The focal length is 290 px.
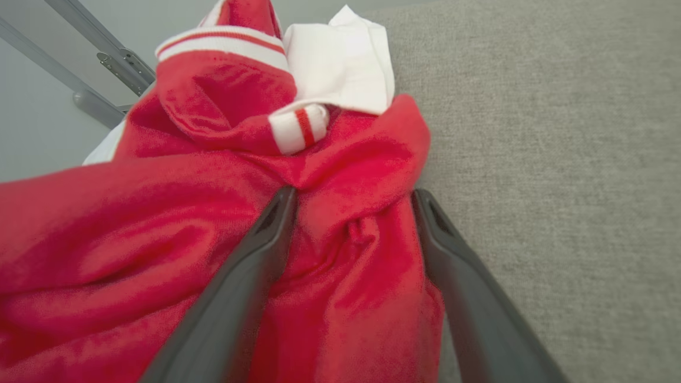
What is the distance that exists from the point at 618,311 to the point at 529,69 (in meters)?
0.085

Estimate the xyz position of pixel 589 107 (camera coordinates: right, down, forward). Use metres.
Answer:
(0.084, -0.028, 0.092)

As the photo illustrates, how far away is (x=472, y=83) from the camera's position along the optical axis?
0.358ft

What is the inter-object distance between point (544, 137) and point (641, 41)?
2.28 inches

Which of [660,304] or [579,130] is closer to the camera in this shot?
[660,304]

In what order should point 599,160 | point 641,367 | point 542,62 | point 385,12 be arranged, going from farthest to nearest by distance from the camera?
point 385,12 → point 542,62 → point 599,160 → point 641,367

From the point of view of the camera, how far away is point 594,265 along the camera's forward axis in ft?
0.243

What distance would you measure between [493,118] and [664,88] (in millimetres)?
55

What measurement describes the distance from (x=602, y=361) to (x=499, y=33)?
0.119 meters

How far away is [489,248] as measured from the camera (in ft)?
0.275

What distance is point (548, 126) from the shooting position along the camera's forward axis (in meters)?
0.094

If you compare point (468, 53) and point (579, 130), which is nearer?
point (579, 130)

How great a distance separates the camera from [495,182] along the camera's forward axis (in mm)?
91

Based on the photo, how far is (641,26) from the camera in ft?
0.326

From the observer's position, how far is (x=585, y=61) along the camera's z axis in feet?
0.327

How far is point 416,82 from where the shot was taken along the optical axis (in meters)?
0.118

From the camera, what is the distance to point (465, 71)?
0.370 ft

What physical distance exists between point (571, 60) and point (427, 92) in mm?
53

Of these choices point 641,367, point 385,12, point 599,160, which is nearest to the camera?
point 641,367

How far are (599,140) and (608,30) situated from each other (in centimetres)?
5.3

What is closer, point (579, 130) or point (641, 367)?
point (641, 367)

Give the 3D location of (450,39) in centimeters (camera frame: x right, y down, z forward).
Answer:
(4.8, -6.6, 12.2)

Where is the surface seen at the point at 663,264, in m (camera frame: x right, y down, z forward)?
(0.083, 0.019, 0.069)
